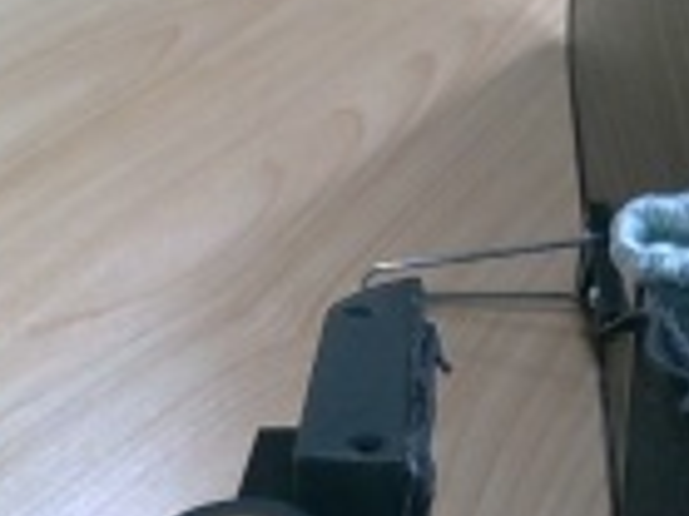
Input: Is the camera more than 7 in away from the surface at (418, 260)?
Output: yes
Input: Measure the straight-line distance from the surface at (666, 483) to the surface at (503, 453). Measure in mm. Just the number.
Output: 197
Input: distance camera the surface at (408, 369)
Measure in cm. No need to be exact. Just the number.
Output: 9
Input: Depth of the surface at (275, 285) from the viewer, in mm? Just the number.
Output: 307
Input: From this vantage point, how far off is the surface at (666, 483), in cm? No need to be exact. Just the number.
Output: 9
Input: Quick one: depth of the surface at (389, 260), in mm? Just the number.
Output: 325
